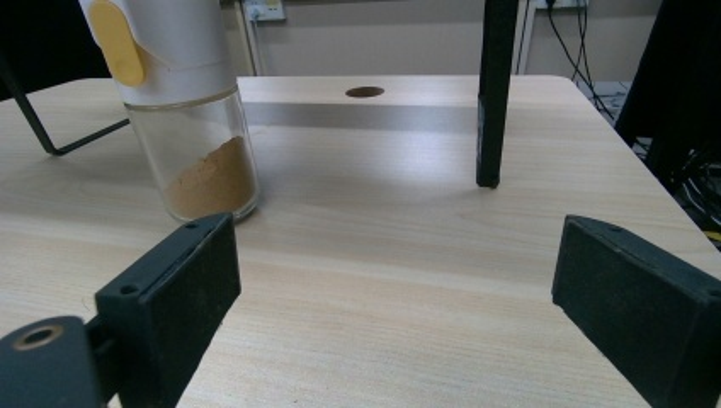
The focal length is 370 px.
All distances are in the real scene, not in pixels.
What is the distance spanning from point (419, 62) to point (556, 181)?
124.0 centimetres

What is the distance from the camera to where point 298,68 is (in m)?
1.569

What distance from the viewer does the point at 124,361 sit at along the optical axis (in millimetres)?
62

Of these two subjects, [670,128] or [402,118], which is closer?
[402,118]

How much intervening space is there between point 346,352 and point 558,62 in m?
1.469

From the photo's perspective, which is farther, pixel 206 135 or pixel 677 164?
pixel 677 164

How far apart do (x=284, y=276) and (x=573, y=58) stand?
1.447 m

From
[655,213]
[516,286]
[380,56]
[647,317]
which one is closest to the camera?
[647,317]

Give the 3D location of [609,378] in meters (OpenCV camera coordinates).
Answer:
(0.109, 0.076, 0.160)

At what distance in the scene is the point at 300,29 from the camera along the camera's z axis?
1.471m

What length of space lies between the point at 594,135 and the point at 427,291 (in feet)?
0.964

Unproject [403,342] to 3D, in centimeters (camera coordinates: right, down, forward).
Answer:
(2.1, 6.8, 18.1)

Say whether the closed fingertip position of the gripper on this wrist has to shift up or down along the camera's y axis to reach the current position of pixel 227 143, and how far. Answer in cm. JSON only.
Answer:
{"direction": "up", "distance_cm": 4.8}

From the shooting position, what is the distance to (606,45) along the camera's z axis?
4.096 feet

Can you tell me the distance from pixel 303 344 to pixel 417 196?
0.156m

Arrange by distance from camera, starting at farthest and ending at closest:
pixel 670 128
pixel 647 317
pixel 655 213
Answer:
pixel 670 128 > pixel 655 213 > pixel 647 317

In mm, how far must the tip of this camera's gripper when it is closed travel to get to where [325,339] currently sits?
99

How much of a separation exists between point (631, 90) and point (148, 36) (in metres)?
1.433

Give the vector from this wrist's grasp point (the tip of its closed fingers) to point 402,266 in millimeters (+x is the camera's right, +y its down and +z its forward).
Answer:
(17, 32, 117)

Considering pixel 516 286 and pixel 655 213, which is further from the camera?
pixel 655 213

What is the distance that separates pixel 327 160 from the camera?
365mm

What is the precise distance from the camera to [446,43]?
53.61 inches

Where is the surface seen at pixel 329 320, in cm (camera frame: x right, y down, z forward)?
(-1.6, 6.1, 19.5)

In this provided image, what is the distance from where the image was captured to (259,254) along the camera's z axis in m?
0.246

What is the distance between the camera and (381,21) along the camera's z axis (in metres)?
1.376

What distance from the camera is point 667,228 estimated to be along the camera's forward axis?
0.245 metres

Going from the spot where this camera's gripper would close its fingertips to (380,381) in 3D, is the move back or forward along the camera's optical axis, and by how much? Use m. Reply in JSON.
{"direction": "forward", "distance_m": 0.052}
